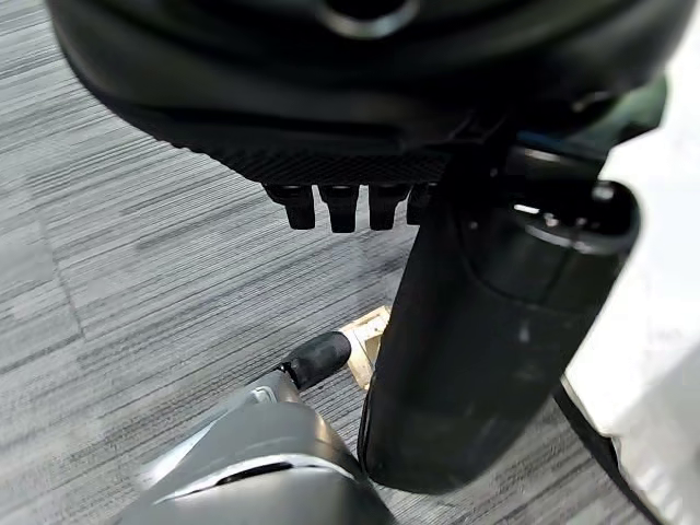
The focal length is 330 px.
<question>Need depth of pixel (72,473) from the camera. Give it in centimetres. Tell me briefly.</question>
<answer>Pixel (72,473) sits 50.1 cm from the camera.</answer>
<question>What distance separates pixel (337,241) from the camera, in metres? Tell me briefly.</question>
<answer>Measured from the camera, pixel (337,241) is 0.625 m away.</answer>
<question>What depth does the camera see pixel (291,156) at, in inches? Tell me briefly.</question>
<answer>From where the picture was taken, pixel (291,156) is about 2.8 in away.</answer>
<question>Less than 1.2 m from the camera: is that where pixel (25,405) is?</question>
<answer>yep</answer>
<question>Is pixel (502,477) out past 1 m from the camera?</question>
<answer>nope</answer>
